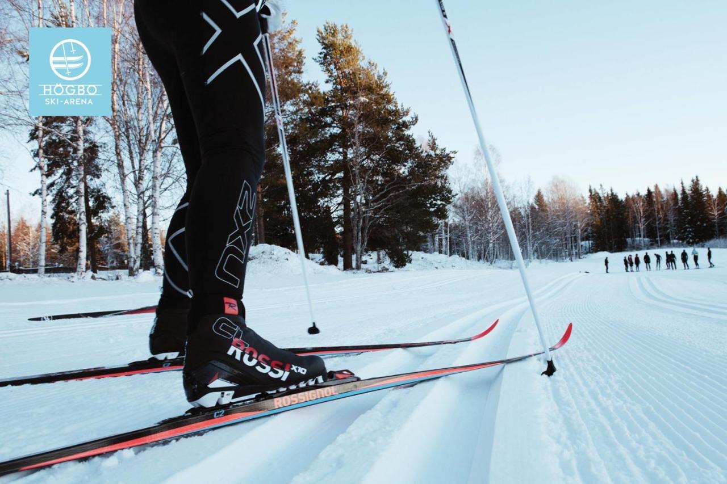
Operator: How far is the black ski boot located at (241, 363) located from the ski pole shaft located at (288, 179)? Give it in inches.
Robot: 28.3
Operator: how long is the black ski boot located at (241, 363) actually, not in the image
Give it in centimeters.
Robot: 23.2
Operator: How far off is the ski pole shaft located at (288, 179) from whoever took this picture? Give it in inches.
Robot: 52.1
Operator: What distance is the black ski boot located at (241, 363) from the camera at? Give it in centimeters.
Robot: 72.1
